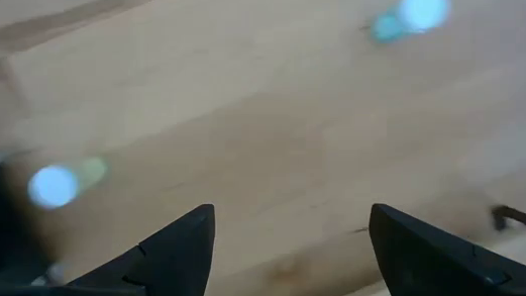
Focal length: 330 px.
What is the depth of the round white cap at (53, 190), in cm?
22.5
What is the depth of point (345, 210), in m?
0.293
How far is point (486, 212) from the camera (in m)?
0.299
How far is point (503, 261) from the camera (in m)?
0.067
